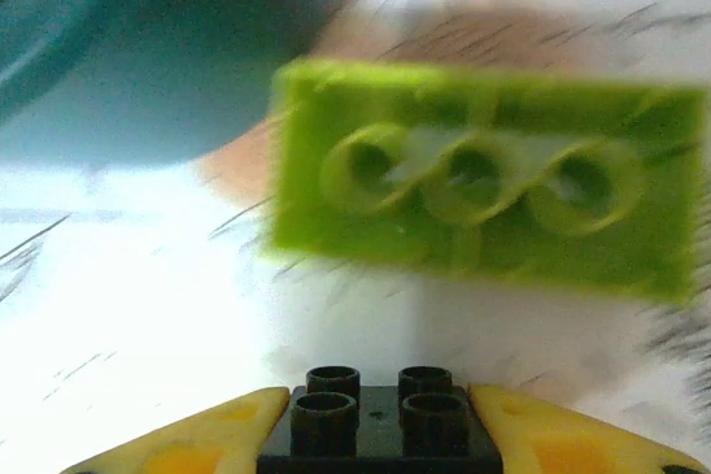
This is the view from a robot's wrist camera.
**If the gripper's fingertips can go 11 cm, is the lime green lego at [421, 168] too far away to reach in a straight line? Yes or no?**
No.

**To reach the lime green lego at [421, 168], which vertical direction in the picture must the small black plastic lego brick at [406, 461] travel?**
Up.

